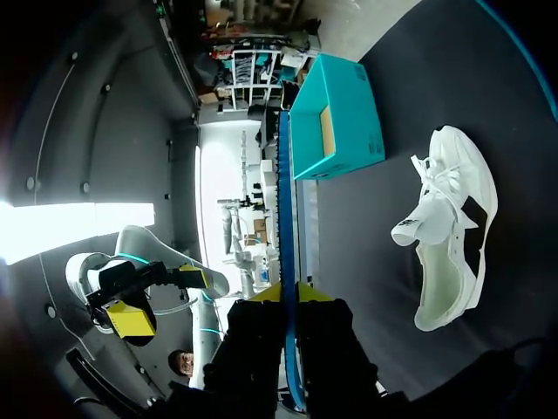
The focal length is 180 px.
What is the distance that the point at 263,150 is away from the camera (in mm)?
4295

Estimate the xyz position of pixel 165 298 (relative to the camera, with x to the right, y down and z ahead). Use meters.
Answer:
(-2.906, 1.937, 3.177)

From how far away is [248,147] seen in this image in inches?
168.26

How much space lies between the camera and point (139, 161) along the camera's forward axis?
259.0 centimetres

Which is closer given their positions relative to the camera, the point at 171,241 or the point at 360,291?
the point at 360,291

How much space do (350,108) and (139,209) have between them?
233.3cm

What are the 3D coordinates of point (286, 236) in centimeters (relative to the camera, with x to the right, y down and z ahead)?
(-0.2, 0.9, 7.7)

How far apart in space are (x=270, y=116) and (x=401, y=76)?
3316 mm

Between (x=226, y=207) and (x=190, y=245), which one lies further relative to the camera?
(x=190, y=245)

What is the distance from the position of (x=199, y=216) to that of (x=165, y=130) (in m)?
2.481

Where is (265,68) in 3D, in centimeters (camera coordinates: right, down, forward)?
(-48.4, -278.3, 264.1)

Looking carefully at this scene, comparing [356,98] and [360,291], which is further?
[360,291]

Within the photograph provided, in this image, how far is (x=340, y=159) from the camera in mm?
393

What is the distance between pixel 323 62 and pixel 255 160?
4.197 m

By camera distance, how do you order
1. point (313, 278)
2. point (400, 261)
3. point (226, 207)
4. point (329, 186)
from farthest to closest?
point (226, 207)
point (313, 278)
point (329, 186)
point (400, 261)

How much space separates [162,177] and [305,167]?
4458 millimetres

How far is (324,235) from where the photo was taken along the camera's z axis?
803 millimetres

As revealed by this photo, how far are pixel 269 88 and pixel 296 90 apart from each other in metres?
2.839

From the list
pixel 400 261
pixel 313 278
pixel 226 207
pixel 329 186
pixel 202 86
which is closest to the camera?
pixel 400 261

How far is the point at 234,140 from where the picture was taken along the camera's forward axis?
4.273 meters

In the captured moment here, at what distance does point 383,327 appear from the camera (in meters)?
0.389

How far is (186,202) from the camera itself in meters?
4.213

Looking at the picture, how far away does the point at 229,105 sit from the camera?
161.52 inches
